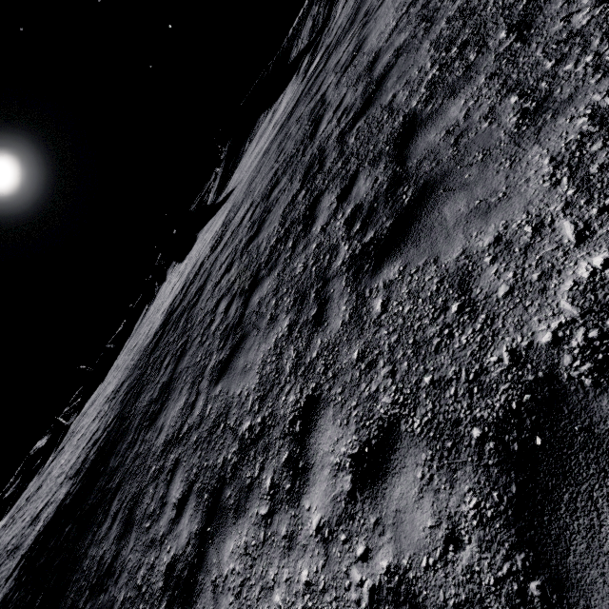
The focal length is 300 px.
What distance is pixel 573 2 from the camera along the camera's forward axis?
2.92 m

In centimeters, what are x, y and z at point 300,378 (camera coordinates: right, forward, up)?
(-5, 381, -92)

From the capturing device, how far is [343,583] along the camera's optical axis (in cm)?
218

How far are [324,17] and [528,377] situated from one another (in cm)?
3075

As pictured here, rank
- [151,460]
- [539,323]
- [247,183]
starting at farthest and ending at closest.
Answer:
[247,183], [151,460], [539,323]

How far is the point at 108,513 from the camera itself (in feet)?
26.5

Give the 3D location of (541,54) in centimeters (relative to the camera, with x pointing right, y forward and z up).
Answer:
(230, 295, 242)

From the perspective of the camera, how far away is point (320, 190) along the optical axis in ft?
19.9

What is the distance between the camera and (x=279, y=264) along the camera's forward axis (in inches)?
241

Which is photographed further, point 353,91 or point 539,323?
point 353,91

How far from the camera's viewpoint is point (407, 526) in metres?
2.02

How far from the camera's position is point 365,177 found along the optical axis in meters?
4.75

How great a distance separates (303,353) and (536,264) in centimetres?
265

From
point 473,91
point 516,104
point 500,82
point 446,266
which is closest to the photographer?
point 446,266

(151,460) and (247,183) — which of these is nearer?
(151,460)

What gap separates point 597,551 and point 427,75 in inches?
222

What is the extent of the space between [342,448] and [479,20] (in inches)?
225

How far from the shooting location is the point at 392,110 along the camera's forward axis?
504 cm

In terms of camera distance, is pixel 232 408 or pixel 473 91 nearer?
pixel 473 91

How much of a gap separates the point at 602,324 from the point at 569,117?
5.94 feet

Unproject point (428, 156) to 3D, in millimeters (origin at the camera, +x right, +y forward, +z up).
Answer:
(1504, 3688, 1792)

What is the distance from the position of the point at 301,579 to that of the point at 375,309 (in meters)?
2.45

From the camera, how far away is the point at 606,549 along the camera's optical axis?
133 cm
